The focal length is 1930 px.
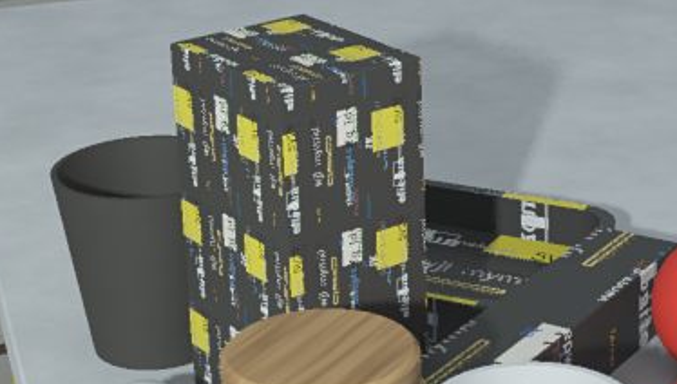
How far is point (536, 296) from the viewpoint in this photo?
0.889m

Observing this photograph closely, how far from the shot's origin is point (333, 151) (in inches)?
31.49

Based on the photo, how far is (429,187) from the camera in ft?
3.501

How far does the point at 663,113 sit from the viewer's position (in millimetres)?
1243

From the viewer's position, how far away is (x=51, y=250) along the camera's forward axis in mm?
1069

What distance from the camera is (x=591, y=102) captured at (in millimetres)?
1269

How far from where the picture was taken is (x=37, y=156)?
121.4 centimetres

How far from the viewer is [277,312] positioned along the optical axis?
82.1 cm

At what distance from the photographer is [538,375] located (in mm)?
685

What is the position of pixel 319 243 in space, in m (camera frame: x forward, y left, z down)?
(0.809, 0.008, 0.022)
